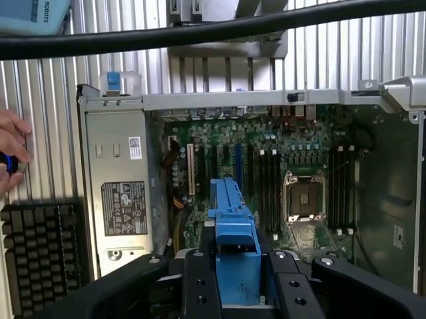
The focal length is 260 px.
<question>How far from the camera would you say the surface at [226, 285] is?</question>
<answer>Its depth is about 11.6 centimeters.</answer>
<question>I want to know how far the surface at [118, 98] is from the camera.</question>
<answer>29.3 centimeters.</answer>
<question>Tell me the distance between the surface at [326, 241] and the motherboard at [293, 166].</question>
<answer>Roughly 15.5 centimeters.</answer>
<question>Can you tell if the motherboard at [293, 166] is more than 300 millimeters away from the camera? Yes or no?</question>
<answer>Yes</answer>
